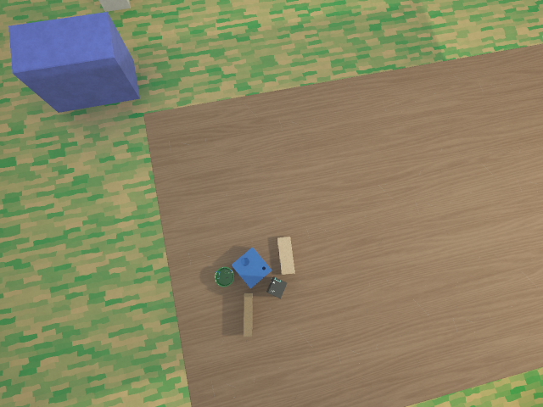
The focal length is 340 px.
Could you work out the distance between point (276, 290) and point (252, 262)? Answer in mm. about 106mm
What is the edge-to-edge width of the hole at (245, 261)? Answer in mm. about 22mm
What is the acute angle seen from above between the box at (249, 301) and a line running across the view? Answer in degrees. about 90°
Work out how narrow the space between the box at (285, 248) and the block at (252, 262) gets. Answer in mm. about 25mm
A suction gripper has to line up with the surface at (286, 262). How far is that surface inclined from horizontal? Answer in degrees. about 0°
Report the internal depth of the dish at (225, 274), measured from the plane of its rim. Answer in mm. about 19mm
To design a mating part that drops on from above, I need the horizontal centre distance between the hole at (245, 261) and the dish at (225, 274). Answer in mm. about 66mm
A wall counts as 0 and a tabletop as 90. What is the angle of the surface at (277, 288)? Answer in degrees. about 90°
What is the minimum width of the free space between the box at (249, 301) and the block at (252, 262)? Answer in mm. about 11mm
